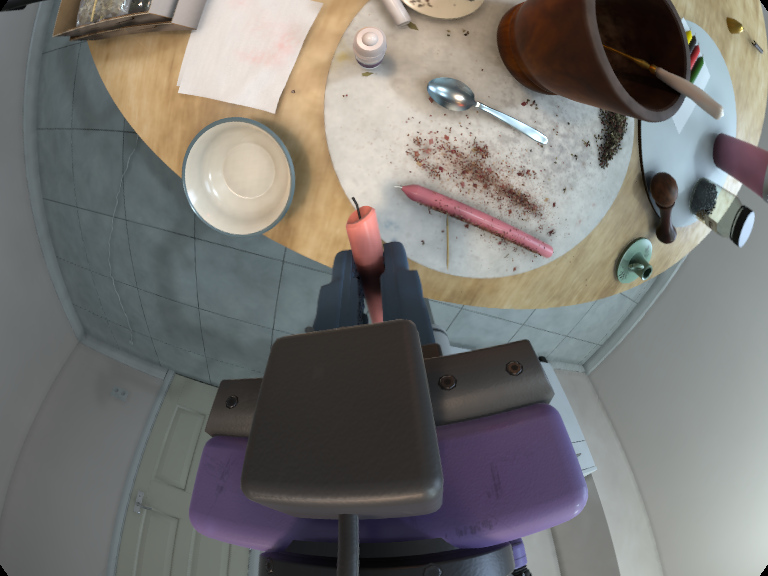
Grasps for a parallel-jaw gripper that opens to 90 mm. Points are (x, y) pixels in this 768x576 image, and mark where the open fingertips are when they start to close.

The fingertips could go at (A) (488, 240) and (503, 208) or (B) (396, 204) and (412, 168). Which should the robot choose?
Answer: A

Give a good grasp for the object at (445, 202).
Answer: [[477, 235], [494, 205]]

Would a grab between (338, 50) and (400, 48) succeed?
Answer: Yes

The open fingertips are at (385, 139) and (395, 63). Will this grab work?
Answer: No

